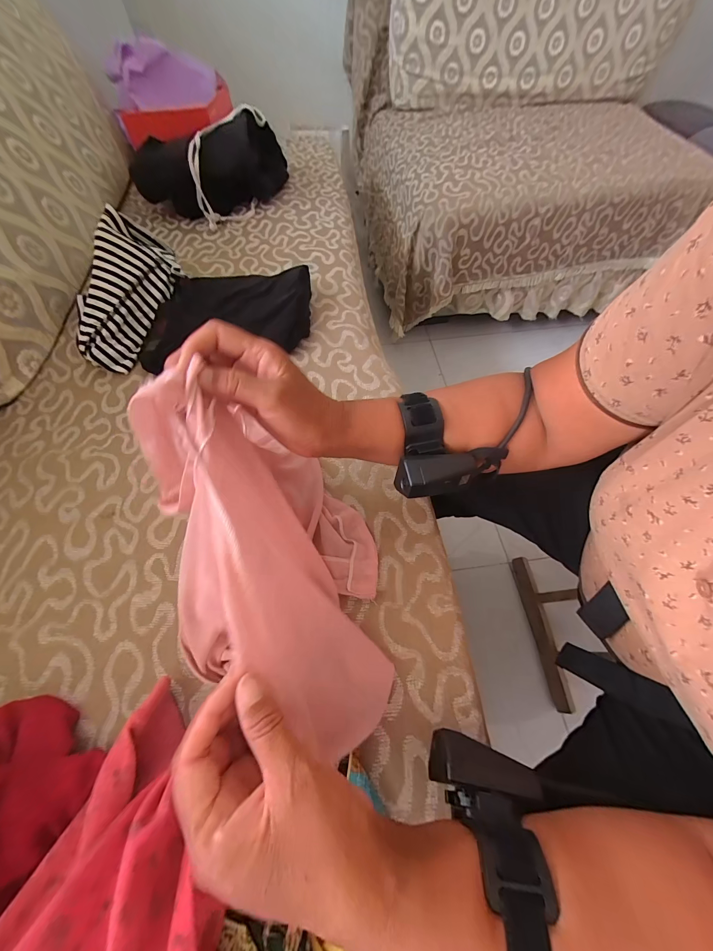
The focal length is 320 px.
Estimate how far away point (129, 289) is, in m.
0.468
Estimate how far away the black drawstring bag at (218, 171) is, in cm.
65.0
